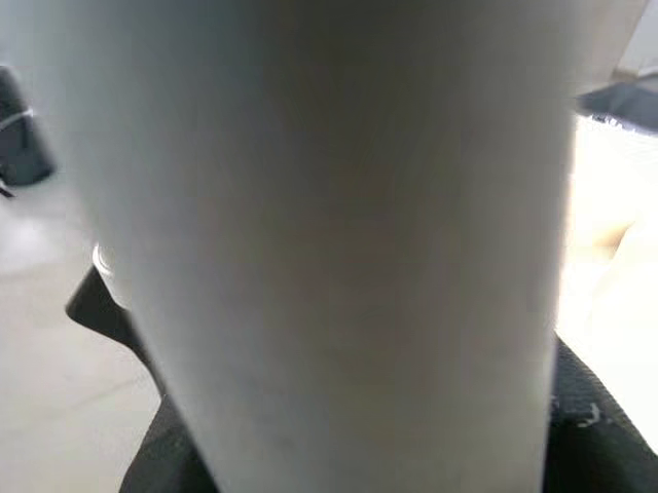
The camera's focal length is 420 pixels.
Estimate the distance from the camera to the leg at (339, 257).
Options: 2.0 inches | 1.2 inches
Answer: 2.0 inches
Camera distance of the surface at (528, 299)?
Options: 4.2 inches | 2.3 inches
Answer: 2.3 inches
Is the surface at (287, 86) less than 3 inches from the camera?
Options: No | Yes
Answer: Yes
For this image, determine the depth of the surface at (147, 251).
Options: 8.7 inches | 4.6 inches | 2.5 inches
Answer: 2.5 inches
